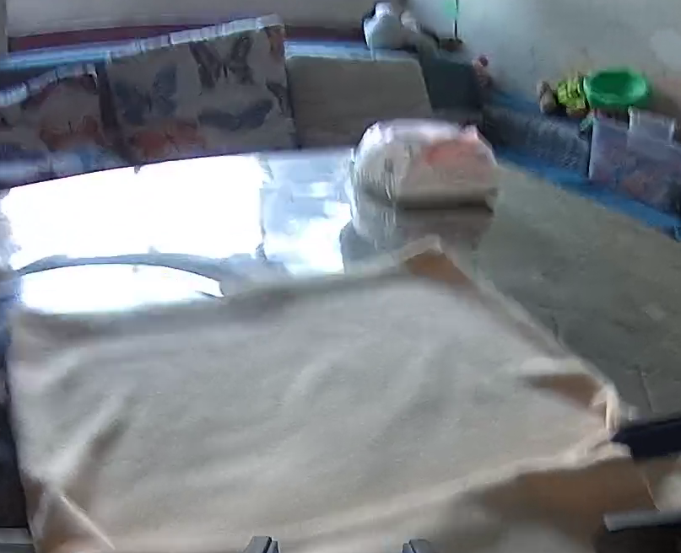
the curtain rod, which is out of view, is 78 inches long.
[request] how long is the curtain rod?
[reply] the curtain rod is 78 inches long.
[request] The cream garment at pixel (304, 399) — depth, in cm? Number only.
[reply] 28
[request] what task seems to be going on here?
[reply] folding or spreading out a cloth
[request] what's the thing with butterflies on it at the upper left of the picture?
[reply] it looks like a cushion with a butterfly print.
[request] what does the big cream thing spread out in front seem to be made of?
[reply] it looks like it's made of soft fabric.
